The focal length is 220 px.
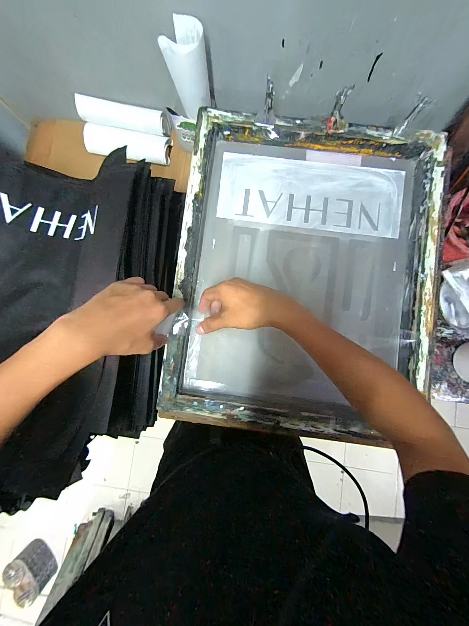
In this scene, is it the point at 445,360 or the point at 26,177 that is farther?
the point at 445,360

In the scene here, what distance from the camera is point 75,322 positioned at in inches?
9.24

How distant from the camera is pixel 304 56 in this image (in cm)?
42.8

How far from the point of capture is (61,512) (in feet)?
4.120

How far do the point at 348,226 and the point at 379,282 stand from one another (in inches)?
4.84

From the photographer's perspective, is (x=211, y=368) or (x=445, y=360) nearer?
(x=211, y=368)

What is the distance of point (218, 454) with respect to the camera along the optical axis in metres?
0.382

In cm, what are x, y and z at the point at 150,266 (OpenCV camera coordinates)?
(-16.6, -9.3, 44.6)

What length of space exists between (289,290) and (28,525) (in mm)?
2095

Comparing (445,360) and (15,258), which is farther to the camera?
(445,360)

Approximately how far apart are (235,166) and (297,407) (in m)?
0.471

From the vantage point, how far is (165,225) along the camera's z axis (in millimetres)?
487

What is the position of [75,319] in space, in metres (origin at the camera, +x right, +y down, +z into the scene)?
(-0.167, 0.007, 0.236)

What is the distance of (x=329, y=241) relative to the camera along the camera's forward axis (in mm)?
435

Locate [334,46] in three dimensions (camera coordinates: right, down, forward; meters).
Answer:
(0.181, -0.481, 0.407)

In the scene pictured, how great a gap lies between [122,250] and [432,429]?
0.505 metres

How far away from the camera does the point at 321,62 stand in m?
0.432

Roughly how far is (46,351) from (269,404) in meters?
0.335

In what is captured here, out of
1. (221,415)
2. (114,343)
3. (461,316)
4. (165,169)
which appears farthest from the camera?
(165,169)

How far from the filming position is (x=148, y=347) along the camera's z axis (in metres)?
0.288

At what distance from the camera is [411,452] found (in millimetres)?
247

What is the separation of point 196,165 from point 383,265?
0.399m

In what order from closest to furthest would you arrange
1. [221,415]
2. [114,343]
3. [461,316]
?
[114,343]
[221,415]
[461,316]
